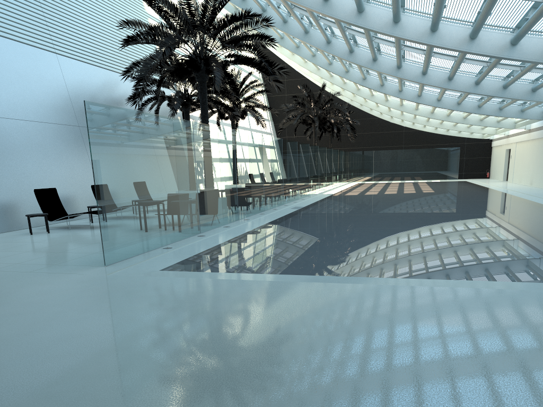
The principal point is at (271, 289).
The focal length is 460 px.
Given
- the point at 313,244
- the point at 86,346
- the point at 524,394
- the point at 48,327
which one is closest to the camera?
the point at 524,394

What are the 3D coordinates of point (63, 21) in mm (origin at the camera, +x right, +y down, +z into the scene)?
(-7683, -9899, 17065)

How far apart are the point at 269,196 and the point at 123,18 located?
38.7 ft

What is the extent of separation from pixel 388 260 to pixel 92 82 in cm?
1560

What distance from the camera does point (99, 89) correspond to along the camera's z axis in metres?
18.4

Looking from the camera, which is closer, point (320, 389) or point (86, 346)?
point (320, 389)

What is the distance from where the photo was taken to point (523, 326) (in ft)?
14.5

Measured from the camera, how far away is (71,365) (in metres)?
3.86

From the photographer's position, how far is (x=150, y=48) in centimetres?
2314

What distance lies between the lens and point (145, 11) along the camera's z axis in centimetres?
2321

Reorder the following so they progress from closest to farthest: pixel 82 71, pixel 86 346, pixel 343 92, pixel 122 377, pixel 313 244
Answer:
1. pixel 122 377
2. pixel 86 346
3. pixel 313 244
4. pixel 82 71
5. pixel 343 92

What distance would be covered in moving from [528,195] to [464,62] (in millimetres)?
8559

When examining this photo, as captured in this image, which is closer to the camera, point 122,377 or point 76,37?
point 122,377

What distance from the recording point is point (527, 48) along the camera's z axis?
11075mm

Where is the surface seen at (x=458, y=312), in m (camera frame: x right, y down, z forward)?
(1.98, 0.25, 4.88)

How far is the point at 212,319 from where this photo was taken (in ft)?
16.1

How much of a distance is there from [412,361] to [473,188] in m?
26.8

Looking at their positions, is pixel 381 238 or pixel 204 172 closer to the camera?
pixel 381 238

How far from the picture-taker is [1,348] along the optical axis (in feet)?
14.1

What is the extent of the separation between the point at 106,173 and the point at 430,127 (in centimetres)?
3753

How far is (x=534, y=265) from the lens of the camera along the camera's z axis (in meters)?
7.15

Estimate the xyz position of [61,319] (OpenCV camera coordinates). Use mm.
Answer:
(-2305, 334, 5082)

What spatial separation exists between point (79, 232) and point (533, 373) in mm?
11667
